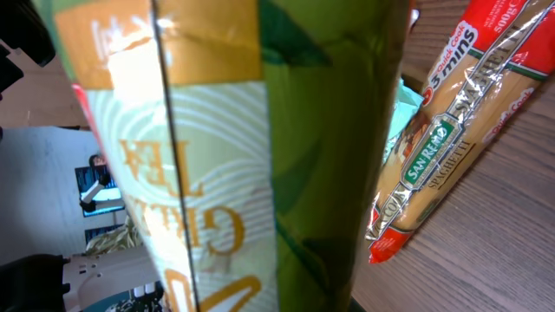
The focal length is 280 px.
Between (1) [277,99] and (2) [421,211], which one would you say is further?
(2) [421,211]

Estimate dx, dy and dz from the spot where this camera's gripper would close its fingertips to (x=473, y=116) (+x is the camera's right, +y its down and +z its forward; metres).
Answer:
(0.161, -0.066, 0.132)

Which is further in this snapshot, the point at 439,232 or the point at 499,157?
the point at 439,232

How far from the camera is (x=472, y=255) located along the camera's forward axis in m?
0.273

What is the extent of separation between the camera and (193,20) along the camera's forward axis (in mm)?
45

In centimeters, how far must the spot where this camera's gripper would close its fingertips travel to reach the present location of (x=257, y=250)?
3.8

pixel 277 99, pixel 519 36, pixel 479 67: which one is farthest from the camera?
pixel 479 67

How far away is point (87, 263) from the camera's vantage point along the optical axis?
0.401 metres

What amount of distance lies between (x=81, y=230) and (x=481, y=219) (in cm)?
302.8

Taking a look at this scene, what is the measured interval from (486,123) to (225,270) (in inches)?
9.84

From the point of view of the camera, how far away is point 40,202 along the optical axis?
2343 millimetres

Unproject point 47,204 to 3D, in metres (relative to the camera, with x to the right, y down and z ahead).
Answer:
(-1.935, 0.422, 2.366)

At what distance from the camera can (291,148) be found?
0.055m

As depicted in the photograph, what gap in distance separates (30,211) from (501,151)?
3.089m

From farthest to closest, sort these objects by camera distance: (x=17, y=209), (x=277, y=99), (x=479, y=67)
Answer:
(x=17, y=209)
(x=479, y=67)
(x=277, y=99)

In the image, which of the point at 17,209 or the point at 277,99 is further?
the point at 17,209

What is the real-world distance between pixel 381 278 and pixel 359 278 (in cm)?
4.3

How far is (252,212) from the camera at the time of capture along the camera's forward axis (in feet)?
0.189

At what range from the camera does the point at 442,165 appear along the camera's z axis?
251mm

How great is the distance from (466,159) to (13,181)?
3.024 meters

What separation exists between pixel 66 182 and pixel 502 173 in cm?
294.3

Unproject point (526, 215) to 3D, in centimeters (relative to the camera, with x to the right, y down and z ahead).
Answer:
(21.2, 5.1, 23.5)

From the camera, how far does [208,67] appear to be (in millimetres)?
47

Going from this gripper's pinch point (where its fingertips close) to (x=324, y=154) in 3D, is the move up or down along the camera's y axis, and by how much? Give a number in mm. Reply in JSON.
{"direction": "up", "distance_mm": 35}

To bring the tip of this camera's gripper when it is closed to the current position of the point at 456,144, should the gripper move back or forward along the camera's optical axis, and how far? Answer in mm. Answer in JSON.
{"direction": "forward", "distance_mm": 145}

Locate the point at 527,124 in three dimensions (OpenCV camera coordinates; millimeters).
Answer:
(207, -25, 228)

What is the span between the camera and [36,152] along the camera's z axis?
2.264 m
